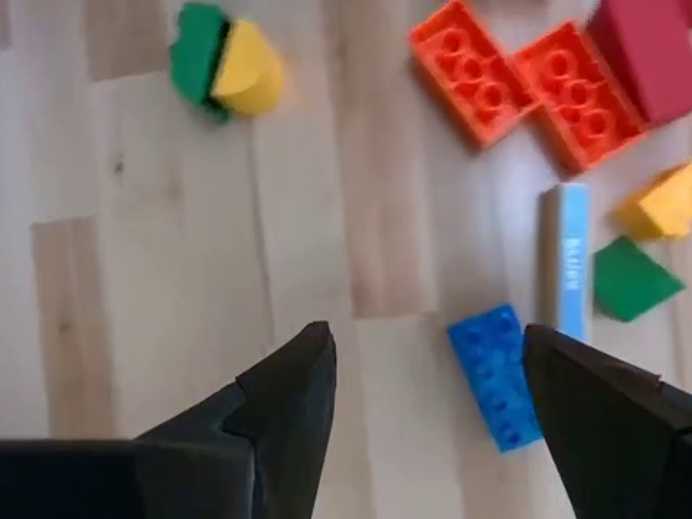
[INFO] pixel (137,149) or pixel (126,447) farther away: Pixel (137,149).
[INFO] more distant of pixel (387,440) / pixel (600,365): Pixel (387,440).
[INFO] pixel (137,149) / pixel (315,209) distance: 10.6 cm.
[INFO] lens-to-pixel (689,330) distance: 21.6 cm.
